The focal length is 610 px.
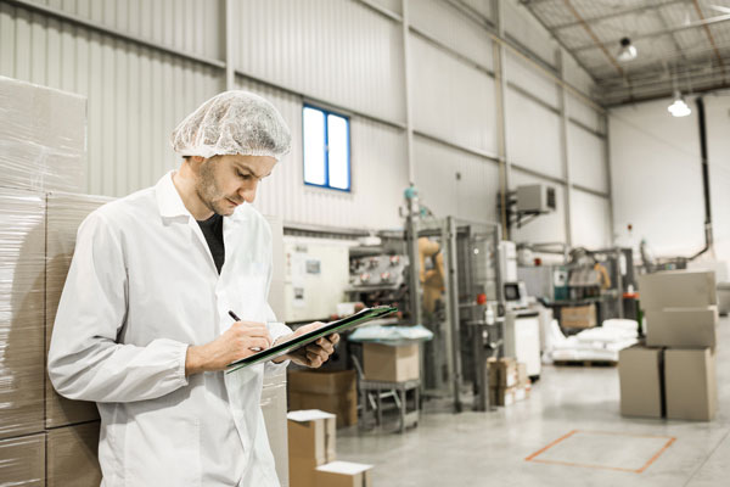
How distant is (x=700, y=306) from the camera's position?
5.14 metres

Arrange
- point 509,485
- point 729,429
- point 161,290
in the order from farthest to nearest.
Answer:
point 729,429 > point 509,485 > point 161,290

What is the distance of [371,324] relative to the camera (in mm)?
5973

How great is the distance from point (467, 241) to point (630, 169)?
440 inches

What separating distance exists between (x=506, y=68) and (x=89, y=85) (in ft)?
27.1

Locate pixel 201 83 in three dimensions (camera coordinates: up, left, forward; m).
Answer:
(1.45, 1.49, 5.54)

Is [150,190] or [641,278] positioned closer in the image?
[150,190]

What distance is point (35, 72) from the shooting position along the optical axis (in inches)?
168

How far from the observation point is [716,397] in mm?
5305

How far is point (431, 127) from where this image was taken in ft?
28.4

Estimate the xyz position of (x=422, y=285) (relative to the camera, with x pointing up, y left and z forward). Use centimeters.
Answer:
(-44, -61, 642)

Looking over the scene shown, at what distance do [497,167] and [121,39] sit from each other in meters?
7.17

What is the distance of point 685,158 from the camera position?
15.1 m

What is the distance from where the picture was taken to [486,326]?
6223 millimetres

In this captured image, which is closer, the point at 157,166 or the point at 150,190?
the point at 150,190

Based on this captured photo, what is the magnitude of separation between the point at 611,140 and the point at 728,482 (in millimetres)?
13987

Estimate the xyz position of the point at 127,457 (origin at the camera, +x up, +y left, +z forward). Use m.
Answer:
(-0.44, 0.49, 1.26)

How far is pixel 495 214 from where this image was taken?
34.7 feet

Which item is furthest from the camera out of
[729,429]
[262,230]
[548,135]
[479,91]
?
[548,135]

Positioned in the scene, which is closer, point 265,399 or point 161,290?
point 161,290

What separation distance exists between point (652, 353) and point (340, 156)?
383cm

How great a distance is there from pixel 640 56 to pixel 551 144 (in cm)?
349

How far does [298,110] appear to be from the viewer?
648 cm
